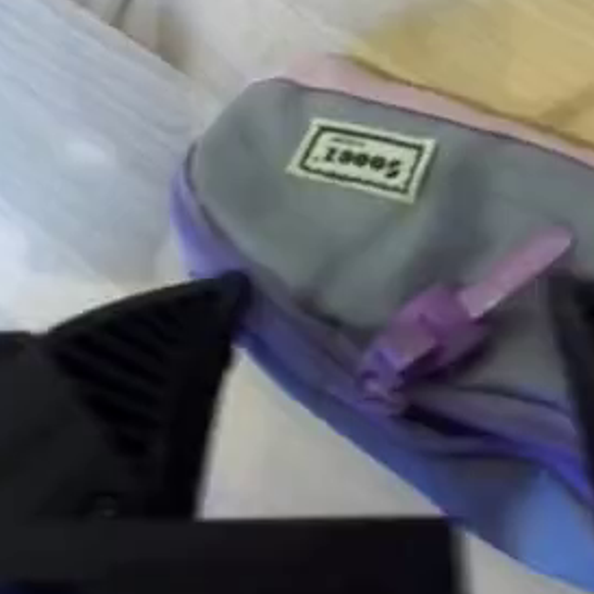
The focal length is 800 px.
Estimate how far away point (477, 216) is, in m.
0.22
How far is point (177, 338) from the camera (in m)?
0.16
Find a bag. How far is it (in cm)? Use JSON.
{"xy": [394, 205], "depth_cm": 21.6}
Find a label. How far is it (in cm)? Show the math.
Position in the image: (370, 159)
Edges: (355, 189), (367, 127)
Apparent size = sqrt((367 - 355)^2 + (189 - 127)^2) = 63 px
Physical size ≈ 1.9 cm
Depth = focal length * physical size / apparent size = 800 * 1.9 / 63 = 24.1 cm
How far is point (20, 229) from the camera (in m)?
0.34
